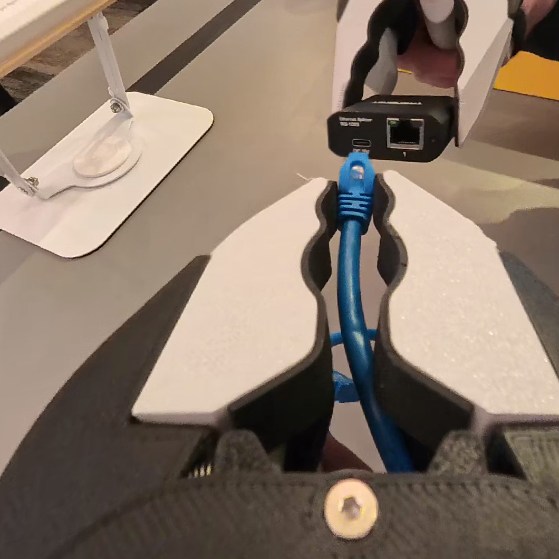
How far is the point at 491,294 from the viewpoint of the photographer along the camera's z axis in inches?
3.08

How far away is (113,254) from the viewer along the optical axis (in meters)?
0.437

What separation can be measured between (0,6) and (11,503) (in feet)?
1.347

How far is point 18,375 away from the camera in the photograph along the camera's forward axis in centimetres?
39.7

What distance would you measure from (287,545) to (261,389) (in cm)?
2.3

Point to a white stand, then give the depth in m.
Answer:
(94, 146), 0.513 m

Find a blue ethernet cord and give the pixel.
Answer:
(354, 261)

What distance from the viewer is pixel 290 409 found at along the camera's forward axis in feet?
0.245

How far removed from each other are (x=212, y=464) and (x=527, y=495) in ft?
0.138

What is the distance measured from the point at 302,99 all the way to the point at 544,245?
31.8cm

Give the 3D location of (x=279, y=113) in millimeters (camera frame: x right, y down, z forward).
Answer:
(3, -199, 486)

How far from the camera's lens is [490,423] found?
0.061 m

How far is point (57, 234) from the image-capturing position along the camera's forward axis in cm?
46.5

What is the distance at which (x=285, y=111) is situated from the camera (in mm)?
485

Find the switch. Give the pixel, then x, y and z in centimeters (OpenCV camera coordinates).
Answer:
[390, 127], at (4.9, -6.7, 17.2)

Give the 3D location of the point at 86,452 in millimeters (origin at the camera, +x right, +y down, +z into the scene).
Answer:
(-25, 22, 68)

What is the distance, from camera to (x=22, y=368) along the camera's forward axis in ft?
1.308
